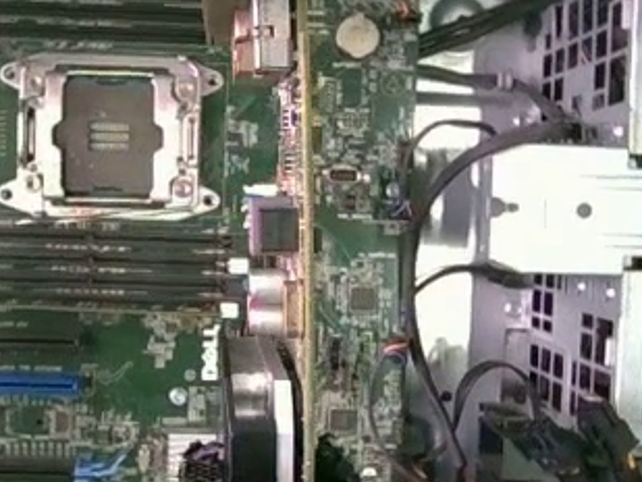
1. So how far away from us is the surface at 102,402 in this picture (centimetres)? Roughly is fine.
38 centimetres
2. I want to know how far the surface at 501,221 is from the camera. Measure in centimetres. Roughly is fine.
32 centimetres
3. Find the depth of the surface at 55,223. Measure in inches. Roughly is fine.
14 inches
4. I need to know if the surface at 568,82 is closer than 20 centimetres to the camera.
no
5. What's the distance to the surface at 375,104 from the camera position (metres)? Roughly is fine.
0.39 metres
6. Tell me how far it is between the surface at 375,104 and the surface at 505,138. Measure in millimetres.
79 millimetres
